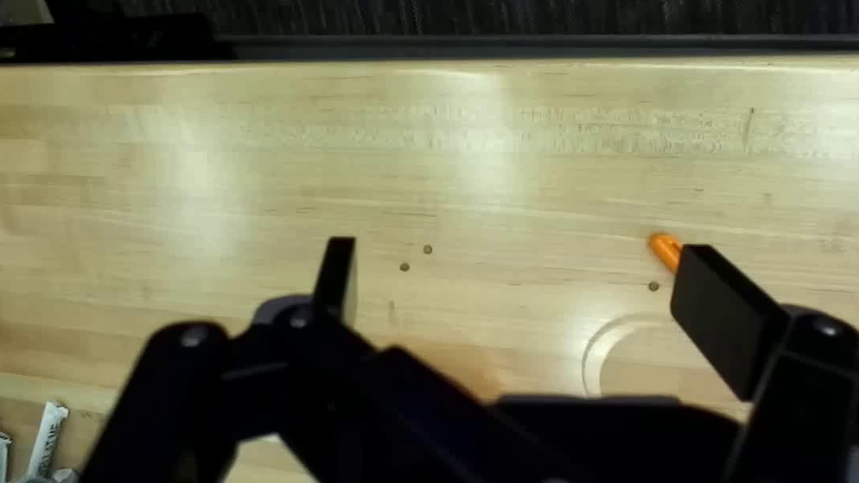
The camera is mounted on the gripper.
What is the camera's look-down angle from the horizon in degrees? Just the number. 66
